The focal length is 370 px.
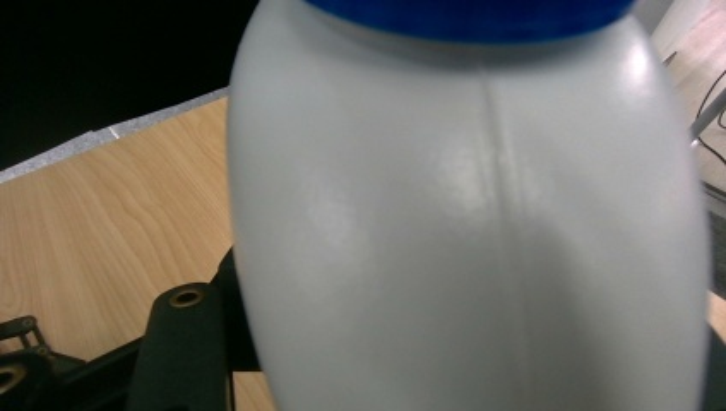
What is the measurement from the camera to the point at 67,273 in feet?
1.12

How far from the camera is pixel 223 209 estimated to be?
15.52 inches

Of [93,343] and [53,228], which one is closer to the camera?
[93,343]

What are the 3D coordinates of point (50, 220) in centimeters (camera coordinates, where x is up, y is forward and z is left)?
(-1.5, 37.9, 32.0)

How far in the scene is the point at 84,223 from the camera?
378 millimetres

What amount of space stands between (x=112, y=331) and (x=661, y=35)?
2091 mm

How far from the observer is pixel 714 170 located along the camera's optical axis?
1315 millimetres

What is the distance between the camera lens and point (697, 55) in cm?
182.4

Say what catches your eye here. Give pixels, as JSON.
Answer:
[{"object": "white bottle", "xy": [461, 213]}]

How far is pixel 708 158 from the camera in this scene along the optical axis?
1.36 metres

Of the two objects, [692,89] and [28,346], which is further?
[692,89]

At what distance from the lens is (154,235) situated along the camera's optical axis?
371mm

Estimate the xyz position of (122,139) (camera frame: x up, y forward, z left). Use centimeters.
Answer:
(8.2, 46.0, 29.9)

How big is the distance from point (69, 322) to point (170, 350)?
0.34m

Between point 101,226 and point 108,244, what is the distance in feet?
0.09

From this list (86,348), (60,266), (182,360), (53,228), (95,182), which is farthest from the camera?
(95,182)

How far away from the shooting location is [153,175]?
42.2 centimetres
